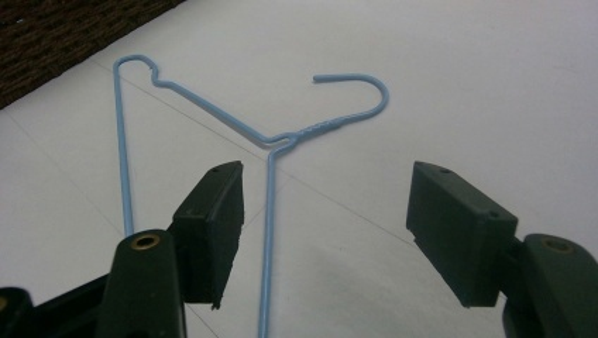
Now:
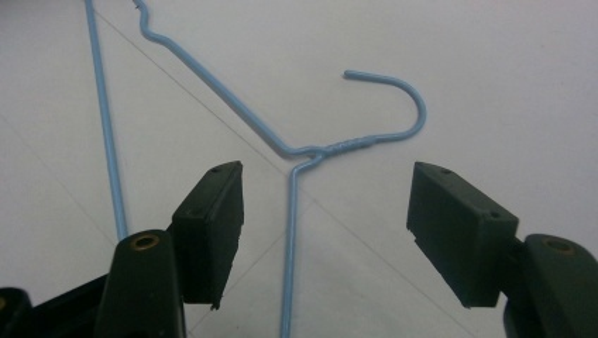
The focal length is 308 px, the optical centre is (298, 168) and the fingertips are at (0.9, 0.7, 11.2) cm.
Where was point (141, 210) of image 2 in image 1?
[145, 206]
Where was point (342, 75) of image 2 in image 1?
[311, 81]
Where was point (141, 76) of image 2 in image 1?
[151, 112]
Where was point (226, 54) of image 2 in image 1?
[216, 84]
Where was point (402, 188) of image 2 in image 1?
[372, 155]
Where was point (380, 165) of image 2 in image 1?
[349, 140]
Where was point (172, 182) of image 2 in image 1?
[172, 181]
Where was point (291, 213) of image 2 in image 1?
[269, 190]
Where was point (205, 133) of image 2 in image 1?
[199, 141]
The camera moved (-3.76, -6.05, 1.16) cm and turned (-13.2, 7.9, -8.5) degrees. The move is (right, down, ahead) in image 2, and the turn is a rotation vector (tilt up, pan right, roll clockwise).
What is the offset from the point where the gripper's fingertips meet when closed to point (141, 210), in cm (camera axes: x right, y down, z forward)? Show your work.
Same point in image 1: (145, 206)
Lens distortion: small
Corrected for the turn = (145, 206) rotated by (13.2, -7.9, 8.5) degrees = (88, 106)
Disparity in y = 106 - 210 = -104 px
Pixels from centre = 106 - 168 = -62 px
Depth = (focal length * move down - pixels from centre * move ahead) / disparity = (308 * (-6.05) - (-62) * 1.16) / (-104) = (-1863.4 - (-71.92)) / (-104) = -1791.48 / (-104) = 17.2 cm
Right of the camera = (x - centre x) * depth / focal length = (141 - 298) * 17.2 / 308 = -8.8 cm
Down from the camera = (y - centre y) * depth / focal length = (210 - 168) * 17.2 / 308 = 2.3 cm
From the fingertips = (right, down, depth) - fingertips = (-8.8, 2.3, 17.2) - (0.9, 0.7, 11.2) = (-9.7, 1.6, 6.0) cm
Would the fingertips close on that exact spot? no
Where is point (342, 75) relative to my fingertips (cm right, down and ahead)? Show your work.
Same point in image 1: (311, 81)
Lens distortion: small
Corrected for the turn = (311, 81) rotated by (13.2, -7.9, 8.5) degrees = (287, -2)
Disparity in y = -2 - 75 = -77 px
Pixels from centre = -2 - 168 = -170 px
Depth = (focal length * move down - pixels from centre * move ahead) / disparity = (308 * (-6.05) - (-170) * 1.16) / (-77) = (-1863.4 - (-197.2)) / (-77) = -1666.2 / (-77) = 21.6 cm
Right of the camera = (x - centre x) * depth / focal length = (342 - 298) * 21.6 / 308 = 3.1 cm
Down from the camera = (y - centre y) * depth / focal length = (75 - 168) * 21.6 / 308 = -6.5 cm
From the fingertips = (right, down, depth) - fingertips = (3.1, -6.5, 21.6) - (0.9, 0.7, 11.2) = (2.2, -7.2, 10.4) cm
Would the fingertips close on that exact spot? no
